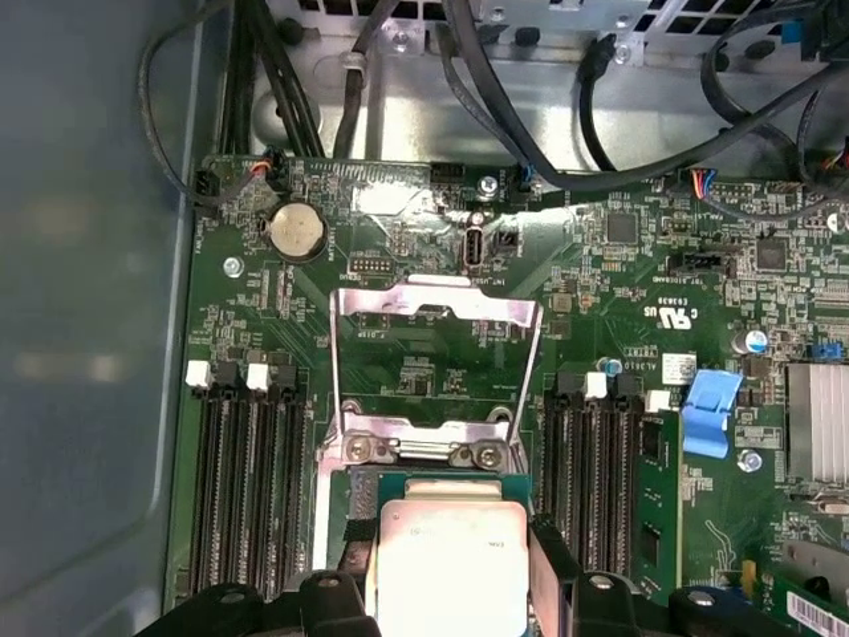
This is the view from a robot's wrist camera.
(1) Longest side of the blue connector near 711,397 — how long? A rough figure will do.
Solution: approximately 0.03 m
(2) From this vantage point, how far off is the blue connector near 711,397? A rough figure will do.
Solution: approximately 0.19 m
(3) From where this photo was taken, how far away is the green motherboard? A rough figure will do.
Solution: approximately 0.20 m
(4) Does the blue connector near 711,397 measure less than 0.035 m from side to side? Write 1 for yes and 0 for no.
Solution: 1
